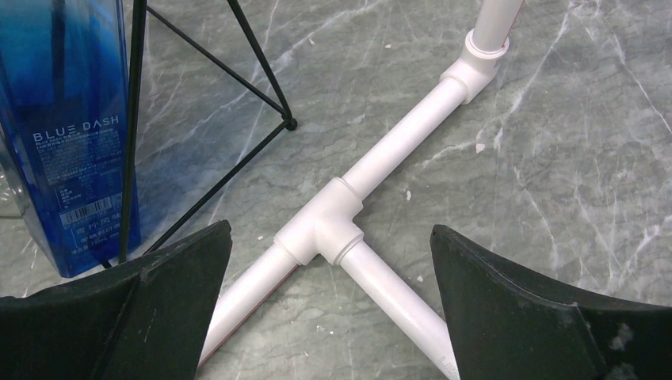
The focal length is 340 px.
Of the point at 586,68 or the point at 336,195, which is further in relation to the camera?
the point at 586,68

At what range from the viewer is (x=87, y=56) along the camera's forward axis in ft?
0.584

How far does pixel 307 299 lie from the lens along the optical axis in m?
0.271

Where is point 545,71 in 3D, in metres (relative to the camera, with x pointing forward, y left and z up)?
(0.310, -0.185, 0.106)

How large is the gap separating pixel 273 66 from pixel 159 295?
0.296 m

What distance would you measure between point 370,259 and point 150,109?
0.269 meters

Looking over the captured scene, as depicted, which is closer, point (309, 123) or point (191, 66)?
point (309, 123)

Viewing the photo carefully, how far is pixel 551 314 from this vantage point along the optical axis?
64mm

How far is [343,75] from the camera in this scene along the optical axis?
0.332m

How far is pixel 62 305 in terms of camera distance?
0.061 metres

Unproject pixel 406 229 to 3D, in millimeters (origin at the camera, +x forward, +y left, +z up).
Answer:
(280, -53, -33)

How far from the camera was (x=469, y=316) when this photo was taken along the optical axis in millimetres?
105

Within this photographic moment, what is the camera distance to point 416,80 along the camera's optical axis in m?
0.322

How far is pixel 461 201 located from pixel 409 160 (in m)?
0.055

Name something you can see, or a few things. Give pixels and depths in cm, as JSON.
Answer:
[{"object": "blue bottle", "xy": [64, 134], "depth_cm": 18.7}, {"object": "white pipe tee", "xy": [324, 218], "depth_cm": 25.6}]

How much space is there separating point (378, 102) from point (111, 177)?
8.69 inches

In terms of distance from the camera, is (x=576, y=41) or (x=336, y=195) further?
(x=576, y=41)

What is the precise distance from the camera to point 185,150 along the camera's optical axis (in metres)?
0.325
